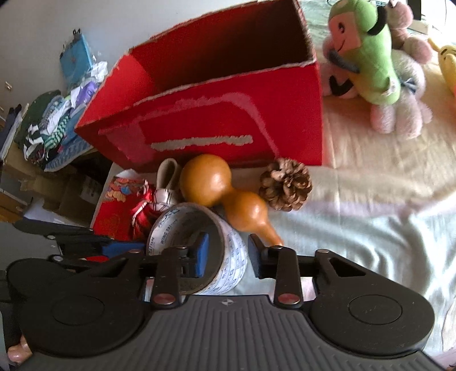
Query: Would you mind estimating how wide the pine cone is?
Result: Approximately 1.9 inches
Query: Tell me how far into the scene the open red box sits, measured from the camera.
Result: Approximately 7.3 inches
Query: What distance separates the pine cone from the camera?
Result: Approximately 7.3 inches
Query: Estimate depth: the pale bedsheet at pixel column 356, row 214.
Result: Approximately 7.1 inches
Query: Do you think the brown gourd or the red printed packet is closer to the camera?
Result: The brown gourd
